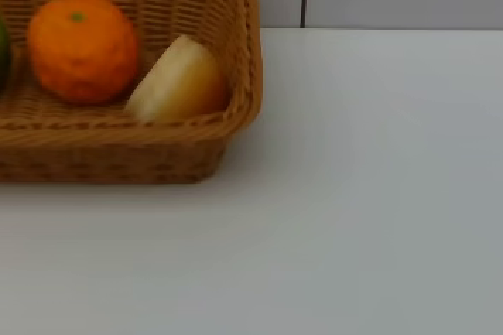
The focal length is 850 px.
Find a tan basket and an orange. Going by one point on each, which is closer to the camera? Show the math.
Tan basket: at (24, 136), depth ≈ 47.5 cm
Orange: at (85, 44), depth ≈ 54.5 cm
Depths: 47.5 < 54.5
Answer: tan basket
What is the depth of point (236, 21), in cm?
57.0
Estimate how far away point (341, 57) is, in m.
0.656
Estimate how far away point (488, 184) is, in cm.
55.7
